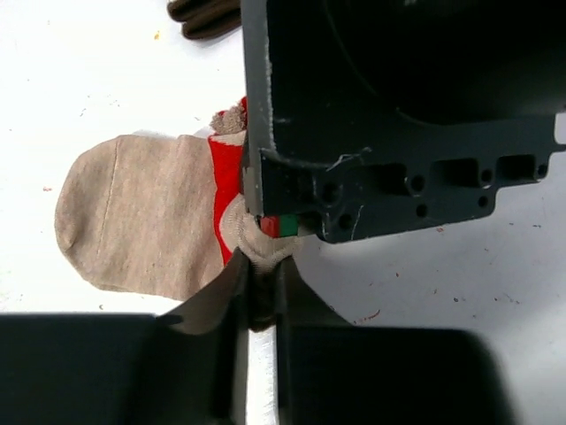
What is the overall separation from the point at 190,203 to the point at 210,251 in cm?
2.5

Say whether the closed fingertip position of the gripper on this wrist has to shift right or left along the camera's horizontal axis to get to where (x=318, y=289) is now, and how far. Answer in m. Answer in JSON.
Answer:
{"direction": "right", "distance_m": 0.023}

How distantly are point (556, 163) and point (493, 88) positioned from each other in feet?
0.453

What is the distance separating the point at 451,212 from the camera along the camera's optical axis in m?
0.078

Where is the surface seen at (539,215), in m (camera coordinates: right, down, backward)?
(0.112, 0.000, -0.148)

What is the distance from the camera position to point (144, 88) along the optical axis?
7.52 inches

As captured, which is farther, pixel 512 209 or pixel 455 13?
pixel 512 209

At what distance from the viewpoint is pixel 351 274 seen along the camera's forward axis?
16.2cm

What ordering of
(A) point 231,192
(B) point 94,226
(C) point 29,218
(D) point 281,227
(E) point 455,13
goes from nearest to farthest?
1. (E) point 455,13
2. (D) point 281,227
3. (A) point 231,192
4. (B) point 94,226
5. (C) point 29,218

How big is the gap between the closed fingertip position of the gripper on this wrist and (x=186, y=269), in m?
0.042

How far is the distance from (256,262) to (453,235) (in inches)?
3.59

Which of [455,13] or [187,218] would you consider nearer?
[455,13]

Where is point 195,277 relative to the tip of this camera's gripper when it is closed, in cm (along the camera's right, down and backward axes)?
(-3.5, 1.2, -1.4)

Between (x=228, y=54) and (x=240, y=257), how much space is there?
0.115 metres

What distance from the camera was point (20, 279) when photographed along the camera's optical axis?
198mm

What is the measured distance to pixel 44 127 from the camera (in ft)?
0.663

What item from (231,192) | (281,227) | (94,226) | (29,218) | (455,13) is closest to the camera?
(455,13)

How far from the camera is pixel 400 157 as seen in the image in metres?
0.063

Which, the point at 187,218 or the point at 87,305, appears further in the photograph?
the point at 87,305

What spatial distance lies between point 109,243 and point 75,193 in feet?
0.099

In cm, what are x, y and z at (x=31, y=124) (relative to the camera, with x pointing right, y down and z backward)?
(-14.9, -5.4, -20.4)

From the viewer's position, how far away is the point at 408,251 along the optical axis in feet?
0.518

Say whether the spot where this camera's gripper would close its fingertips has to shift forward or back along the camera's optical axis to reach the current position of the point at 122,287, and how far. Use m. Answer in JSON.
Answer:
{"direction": "forward", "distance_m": 0.025}

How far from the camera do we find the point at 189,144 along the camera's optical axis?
0.549 ft

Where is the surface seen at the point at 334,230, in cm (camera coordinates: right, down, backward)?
(1.0, 0.3, -6.6)

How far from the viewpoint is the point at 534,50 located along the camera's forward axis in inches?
1.44

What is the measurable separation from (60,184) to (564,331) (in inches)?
10.22
